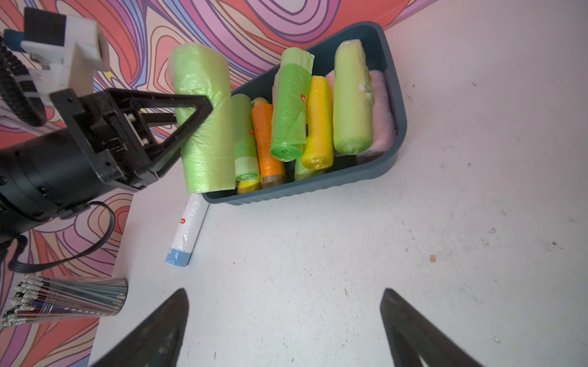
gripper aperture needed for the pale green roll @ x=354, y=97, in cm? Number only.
5.0
